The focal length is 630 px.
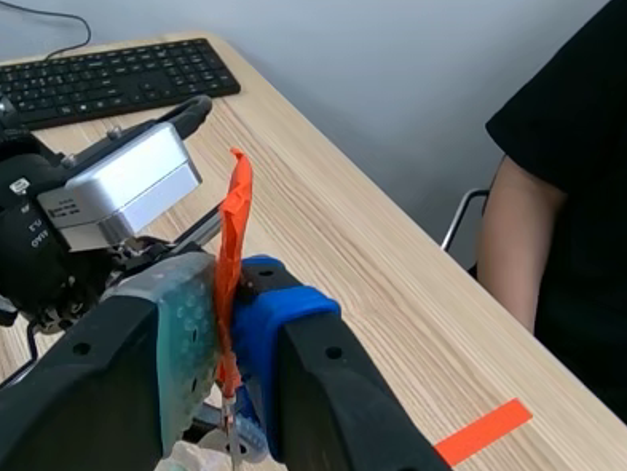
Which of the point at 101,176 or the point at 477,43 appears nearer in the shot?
the point at 101,176

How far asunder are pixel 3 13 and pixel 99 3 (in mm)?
157

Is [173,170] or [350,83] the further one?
[350,83]

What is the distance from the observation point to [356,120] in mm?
955

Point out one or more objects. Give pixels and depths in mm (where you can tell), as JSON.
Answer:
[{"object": "orange-red tag", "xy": [232, 246]}, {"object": "keyboard", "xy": [104, 77], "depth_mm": 746}]

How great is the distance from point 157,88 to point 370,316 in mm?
395

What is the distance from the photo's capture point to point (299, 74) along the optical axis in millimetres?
918

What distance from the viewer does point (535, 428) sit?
19.45 inches

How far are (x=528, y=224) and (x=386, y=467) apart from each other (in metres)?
0.695

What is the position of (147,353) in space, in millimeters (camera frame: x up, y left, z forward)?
(-19, 26, 97)

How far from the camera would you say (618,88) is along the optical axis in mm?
636

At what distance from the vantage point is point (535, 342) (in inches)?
22.12

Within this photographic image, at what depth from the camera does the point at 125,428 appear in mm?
92

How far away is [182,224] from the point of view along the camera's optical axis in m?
0.603

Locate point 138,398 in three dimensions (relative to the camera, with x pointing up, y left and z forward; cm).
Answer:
(-2.5, 2.7, 9.5)

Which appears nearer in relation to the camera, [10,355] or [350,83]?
[10,355]

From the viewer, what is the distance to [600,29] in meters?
0.651

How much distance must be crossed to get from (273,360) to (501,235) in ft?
2.170
